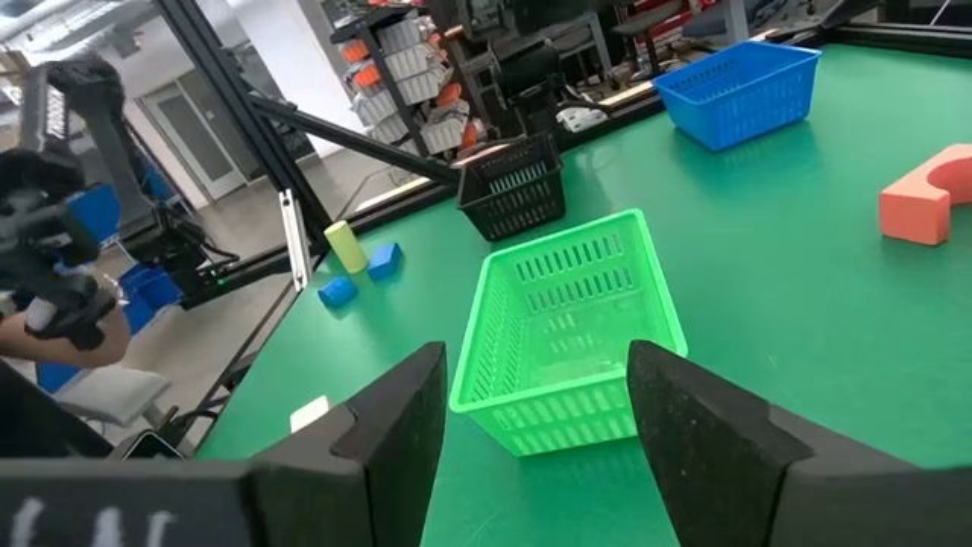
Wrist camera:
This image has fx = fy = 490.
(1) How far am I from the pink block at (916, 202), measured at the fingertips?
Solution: approx 10.9 inches
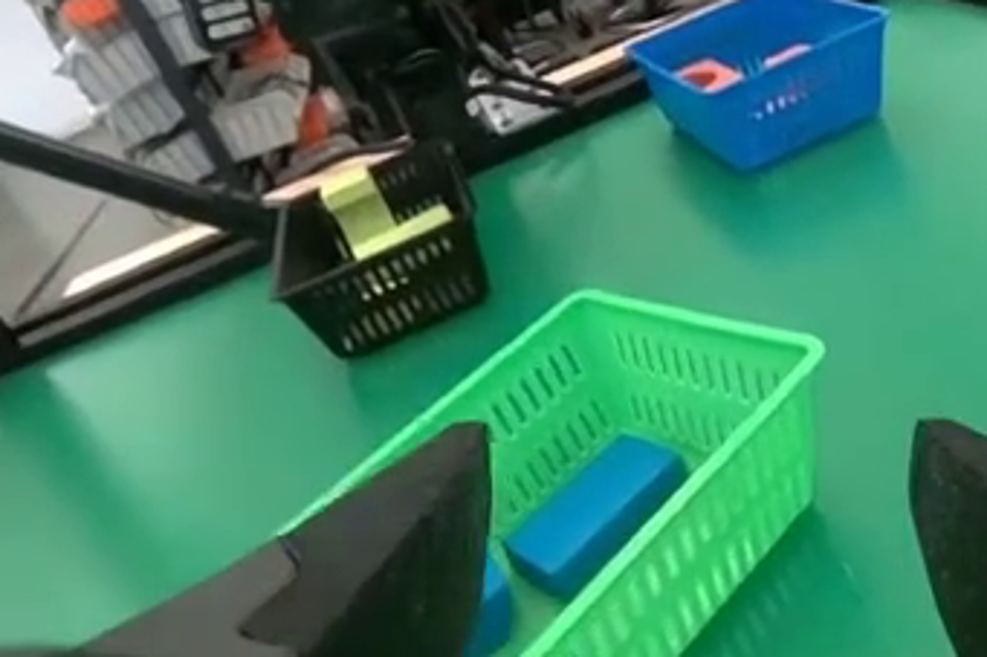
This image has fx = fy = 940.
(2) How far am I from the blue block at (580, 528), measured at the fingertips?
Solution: approx 7.3 inches
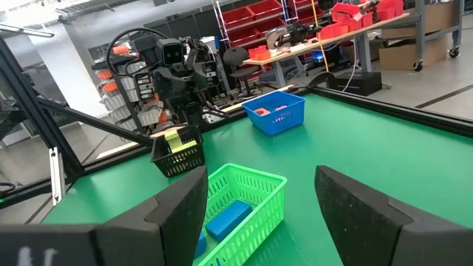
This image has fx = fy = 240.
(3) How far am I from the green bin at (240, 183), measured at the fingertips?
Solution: approx 9.0 inches
